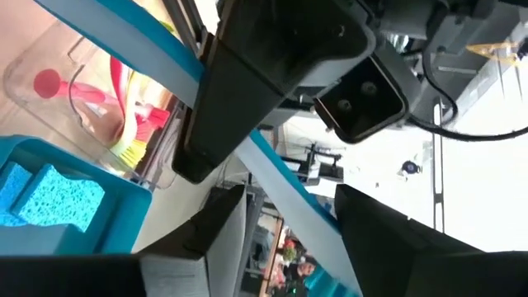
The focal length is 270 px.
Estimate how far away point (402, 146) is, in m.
4.342
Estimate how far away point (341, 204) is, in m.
0.098
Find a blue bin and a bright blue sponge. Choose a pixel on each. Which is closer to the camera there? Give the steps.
Blue bin: at (109, 238), depth ~ 45.6 cm
Bright blue sponge: at (59, 201), depth ~ 33.9 cm
Compare the depths: 33.9 < 45.6
Closer to the camera: bright blue sponge
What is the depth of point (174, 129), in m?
0.584
